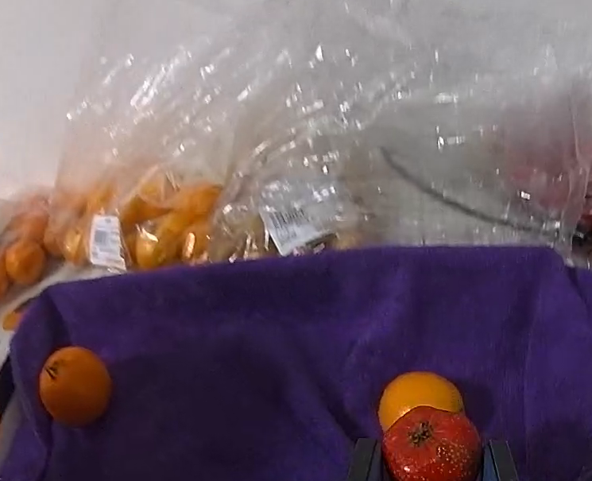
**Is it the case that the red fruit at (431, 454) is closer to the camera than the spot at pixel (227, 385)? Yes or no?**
Yes

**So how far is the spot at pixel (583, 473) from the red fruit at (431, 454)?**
That's roughly 78 mm.

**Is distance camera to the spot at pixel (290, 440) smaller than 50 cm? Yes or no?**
Yes

